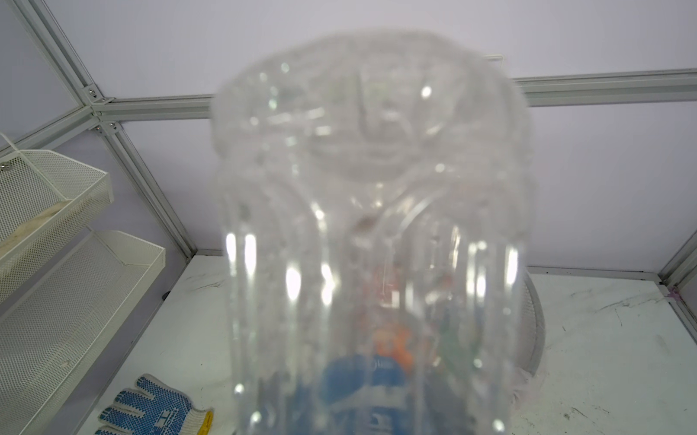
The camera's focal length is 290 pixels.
Operator: distance camera the surface at (630, 373)
[centimeters] A rough figure will do. Spell it out.
Robot: Fifty centimetres
Operator: Distance of the surface at (311, 7) from the lens in centimeters? A rough figure will do. Spell it out.
Robot: Forty-three centimetres
Operator: Need depth of the surface at (536, 98) from the camera. [centimeters] A rough figure will do. Spell it out.
Robot: Forty-five centimetres
Operator: Find the distance between the surface at (218, 60) and the camera. [centimeters] A rough figure will do. Spell it out.
Robot: Fifty-one centimetres
Operator: Give me the depth of the surface at (132, 104). [centimeters] A rough figure will do. Spell it out.
Robot: Fifty-seven centimetres
Operator: Can you tell me which is farther away, the surface at (591, 146) or the surface at (164, 355)?
Robot: The surface at (164, 355)
